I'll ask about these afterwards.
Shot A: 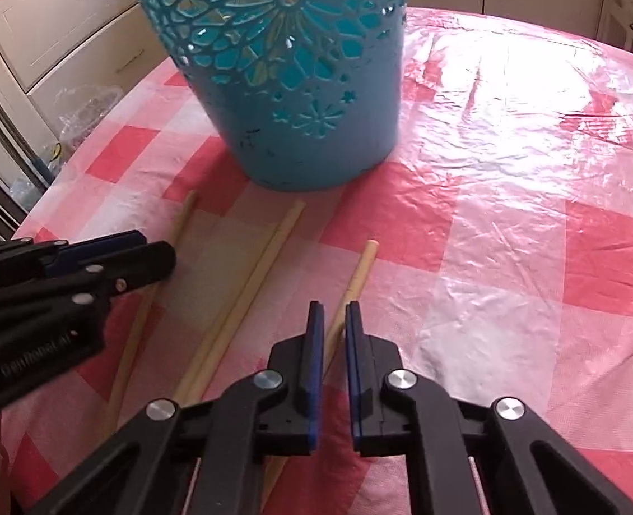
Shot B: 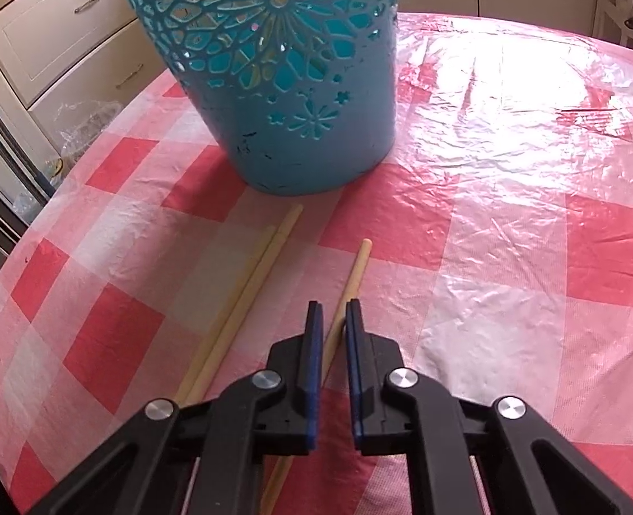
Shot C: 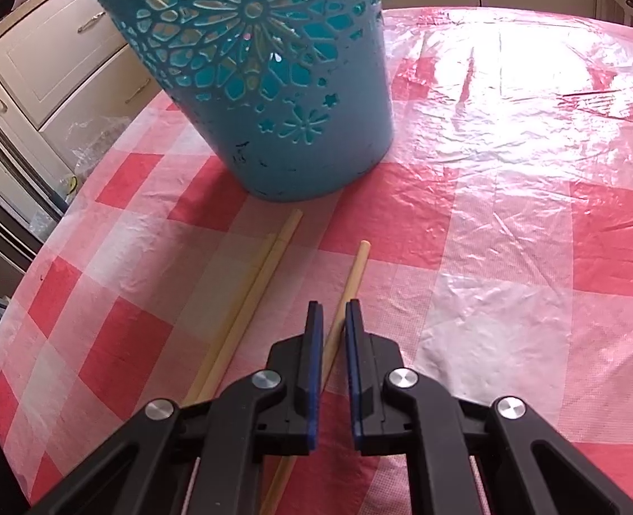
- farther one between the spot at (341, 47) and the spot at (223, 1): spot at (341, 47)
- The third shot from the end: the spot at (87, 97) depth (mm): 792
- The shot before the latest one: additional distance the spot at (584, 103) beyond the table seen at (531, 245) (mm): 33
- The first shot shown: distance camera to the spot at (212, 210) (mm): 181
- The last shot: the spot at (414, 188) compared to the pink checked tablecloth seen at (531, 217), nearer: pink checked tablecloth seen at (531, 217)
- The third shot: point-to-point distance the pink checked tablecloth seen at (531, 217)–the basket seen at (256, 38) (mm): 129
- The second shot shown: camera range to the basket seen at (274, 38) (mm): 100
